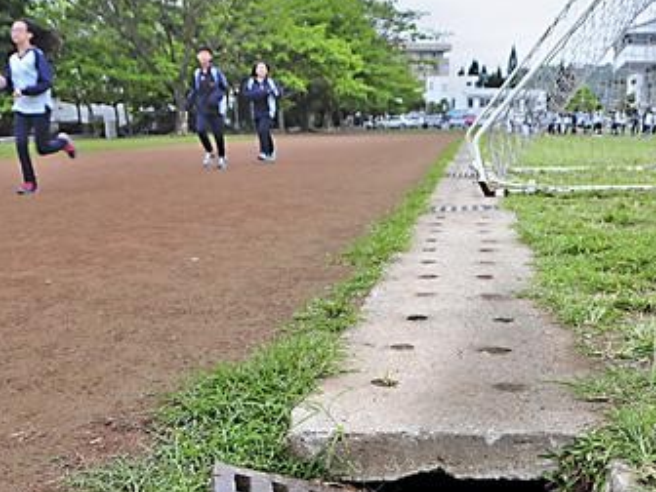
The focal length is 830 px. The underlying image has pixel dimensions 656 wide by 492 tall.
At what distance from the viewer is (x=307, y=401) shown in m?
2.10

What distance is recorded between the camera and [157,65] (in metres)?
36.4

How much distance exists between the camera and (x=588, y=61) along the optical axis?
29.7ft

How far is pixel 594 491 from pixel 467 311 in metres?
1.39

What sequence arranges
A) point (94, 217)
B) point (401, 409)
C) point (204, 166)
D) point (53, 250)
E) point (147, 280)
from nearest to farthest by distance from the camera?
point (401, 409) → point (147, 280) → point (53, 250) → point (94, 217) → point (204, 166)

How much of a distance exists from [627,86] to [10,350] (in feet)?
31.3

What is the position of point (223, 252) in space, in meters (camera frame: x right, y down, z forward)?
(-0.63, 0.04, 4.93)

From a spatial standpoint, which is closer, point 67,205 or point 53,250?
point 53,250

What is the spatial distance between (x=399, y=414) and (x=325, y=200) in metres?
6.29

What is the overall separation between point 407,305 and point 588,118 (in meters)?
8.24

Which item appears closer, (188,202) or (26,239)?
(26,239)

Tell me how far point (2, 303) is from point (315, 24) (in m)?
47.1

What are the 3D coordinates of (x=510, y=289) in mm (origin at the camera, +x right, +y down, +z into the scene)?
(759, 184, 3442)

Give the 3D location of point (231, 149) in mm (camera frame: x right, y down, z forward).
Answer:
(-2562, -2550, 21943)

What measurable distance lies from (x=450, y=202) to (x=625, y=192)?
62.4 inches

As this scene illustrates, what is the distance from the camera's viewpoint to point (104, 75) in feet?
114

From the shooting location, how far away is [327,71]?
150 ft

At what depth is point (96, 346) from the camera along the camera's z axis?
2.87 meters

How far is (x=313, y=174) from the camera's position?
1188 cm

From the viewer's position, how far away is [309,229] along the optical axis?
6.02 metres

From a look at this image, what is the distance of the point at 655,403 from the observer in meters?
2.01

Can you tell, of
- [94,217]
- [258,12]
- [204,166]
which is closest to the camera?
[94,217]

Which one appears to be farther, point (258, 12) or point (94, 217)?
point (258, 12)
